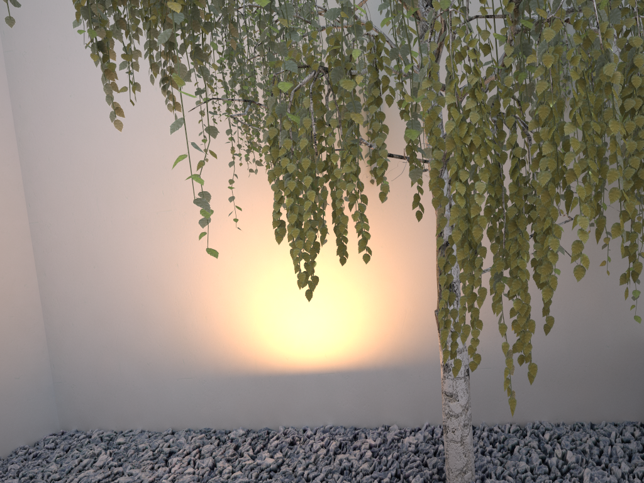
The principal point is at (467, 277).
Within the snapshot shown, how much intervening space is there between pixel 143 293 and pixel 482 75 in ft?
6.69

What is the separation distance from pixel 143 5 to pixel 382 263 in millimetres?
1362

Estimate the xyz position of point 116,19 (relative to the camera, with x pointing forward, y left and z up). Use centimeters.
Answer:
(114, 77, 55)

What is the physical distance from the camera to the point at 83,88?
2.68 meters

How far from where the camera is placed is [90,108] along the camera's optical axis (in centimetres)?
268

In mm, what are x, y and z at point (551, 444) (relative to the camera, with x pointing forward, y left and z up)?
(2303, -364, -730)

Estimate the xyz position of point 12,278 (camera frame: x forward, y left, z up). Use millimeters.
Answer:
(2721, 2357, -5)

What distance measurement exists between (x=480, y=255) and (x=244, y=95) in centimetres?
102

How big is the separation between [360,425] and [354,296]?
657mm

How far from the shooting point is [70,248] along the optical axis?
2795 mm

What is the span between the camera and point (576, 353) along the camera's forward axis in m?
2.45

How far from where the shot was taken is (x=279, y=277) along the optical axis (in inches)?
104

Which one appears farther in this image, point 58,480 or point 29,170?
point 29,170

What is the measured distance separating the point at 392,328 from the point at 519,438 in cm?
80

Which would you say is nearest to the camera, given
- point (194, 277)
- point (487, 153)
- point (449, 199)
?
point (487, 153)

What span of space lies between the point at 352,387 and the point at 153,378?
111cm

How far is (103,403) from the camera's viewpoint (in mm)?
2876

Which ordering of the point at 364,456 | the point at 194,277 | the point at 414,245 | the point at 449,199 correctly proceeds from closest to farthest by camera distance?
the point at 449,199
the point at 364,456
the point at 414,245
the point at 194,277

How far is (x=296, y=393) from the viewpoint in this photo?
106 inches

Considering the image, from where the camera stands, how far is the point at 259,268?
104 inches

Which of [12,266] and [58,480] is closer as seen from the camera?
[58,480]

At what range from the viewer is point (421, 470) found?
2.16 m

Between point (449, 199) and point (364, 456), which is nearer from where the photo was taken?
point (449, 199)
